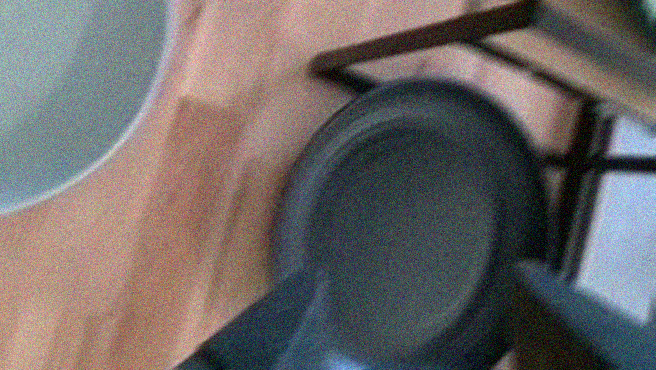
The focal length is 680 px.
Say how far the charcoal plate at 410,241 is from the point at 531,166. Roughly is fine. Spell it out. ninety-four millimetres
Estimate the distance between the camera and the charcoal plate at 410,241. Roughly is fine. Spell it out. four hundred twenty millimetres
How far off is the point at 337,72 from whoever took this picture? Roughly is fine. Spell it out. three hundred eighty millimetres
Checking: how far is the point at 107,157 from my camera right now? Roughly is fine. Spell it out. three hundred fifteen millimetres
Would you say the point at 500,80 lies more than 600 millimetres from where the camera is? no
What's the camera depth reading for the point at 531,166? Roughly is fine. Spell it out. four hundred thirty-four millimetres
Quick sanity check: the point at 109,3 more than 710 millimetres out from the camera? no
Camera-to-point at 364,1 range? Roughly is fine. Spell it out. three hundred ninety-seven millimetres
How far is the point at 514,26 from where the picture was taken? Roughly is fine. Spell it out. two hundred thirty-one millimetres
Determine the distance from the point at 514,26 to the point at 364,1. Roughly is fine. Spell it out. one hundred seventy-nine millimetres
